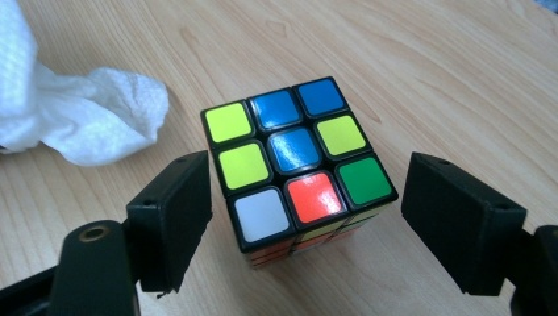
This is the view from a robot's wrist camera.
[request] Work out how far the wipe seen at column 79, row 119 is from the camera's viewpoint.
Options: 12.8 cm | 1.3 cm | 6.0 cm | 2.8 cm
[reply] 12.8 cm
[request] What's the distance between point column 300, row 204 and the colourful puzzle cube seen at column 298, row 166?
[reply] 1.2 cm.
[request] In this image, which is closer: point column 90, row 183 or the colourful puzzle cube seen at column 298, row 166?
Options: point column 90, row 183 | the colourful puzzle cube seen at column 298, row 166
[reply] the colourful puzzle cube seen at column 298, row 166
[request] Is it point column 180, row 190 or point column 141, row 78 that's farther from the camera?
Options: point column 180, row 190 | point column 141, row 78
[reply] point column 141, row 78
[request] the depth at point column 45, row 231?
Options: 6.4 cm | 1.3 cm | 14.1 cm | 2.9 cm
[reply] 14.1 cm
[request] Please give distance of point column 90, row 183 from the wipe seen at column 79, row 119.
Options: 4.2 cm | 7.1 cm
[reply] 4.2 cm
